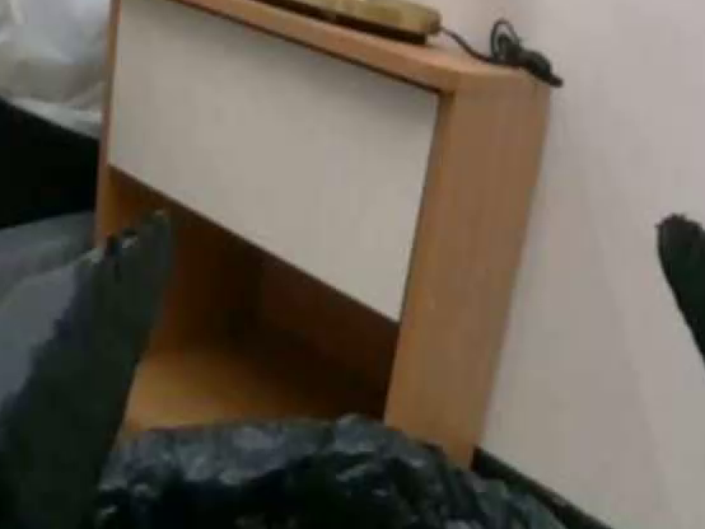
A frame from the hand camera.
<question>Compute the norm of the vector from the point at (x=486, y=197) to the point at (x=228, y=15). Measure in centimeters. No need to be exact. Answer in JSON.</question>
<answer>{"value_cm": 28}</answer>
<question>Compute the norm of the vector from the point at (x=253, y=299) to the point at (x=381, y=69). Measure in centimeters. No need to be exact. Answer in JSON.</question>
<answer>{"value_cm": 52}</answer>
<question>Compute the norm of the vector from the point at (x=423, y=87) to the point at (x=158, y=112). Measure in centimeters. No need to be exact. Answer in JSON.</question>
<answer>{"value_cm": 29}</answer>
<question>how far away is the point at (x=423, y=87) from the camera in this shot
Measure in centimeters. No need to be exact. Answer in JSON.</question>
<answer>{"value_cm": 48}</answer>
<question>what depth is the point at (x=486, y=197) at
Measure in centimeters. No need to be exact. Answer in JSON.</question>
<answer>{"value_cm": 62}</answer>
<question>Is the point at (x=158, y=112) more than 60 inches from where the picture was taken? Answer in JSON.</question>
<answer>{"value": false}</answer>
